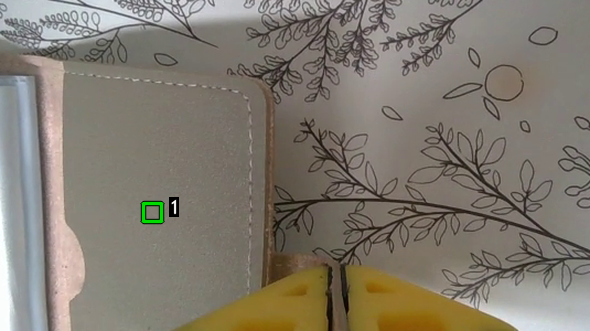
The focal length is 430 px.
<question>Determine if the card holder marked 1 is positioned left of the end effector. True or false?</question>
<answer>true</answer>
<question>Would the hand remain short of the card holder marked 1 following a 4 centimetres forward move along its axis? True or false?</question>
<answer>false</answer>
